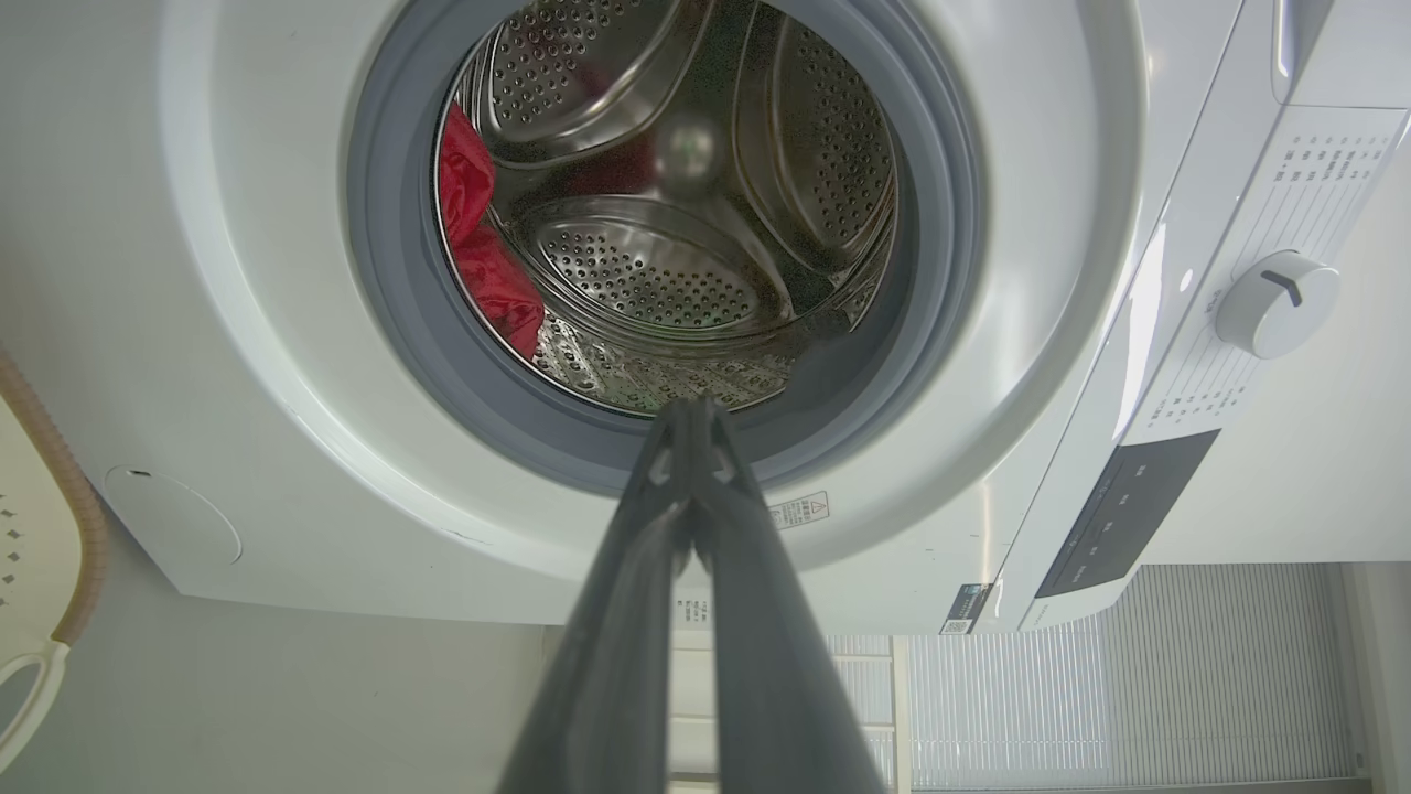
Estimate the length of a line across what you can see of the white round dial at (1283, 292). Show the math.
Physical size ≈ 5.5 cm
Edge pixels: (1253, 354), (1302, 255)
Apparent size = √((1302 - 1253)² + (354 - 255)²) = 110 px
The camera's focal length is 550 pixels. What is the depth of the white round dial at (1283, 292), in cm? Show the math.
Distance from the camera = focal length · physical size / apparent size = 550 · 5.5 / 110 = 27.5 cm
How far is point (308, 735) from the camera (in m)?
0.661
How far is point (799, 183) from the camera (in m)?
0.628
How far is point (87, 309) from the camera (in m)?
0.315
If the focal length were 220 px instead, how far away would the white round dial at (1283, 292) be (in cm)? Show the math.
Distance from the camera = focal length · physical size / apparent size = 220 · 5.5 / 110 = 11.0 cm
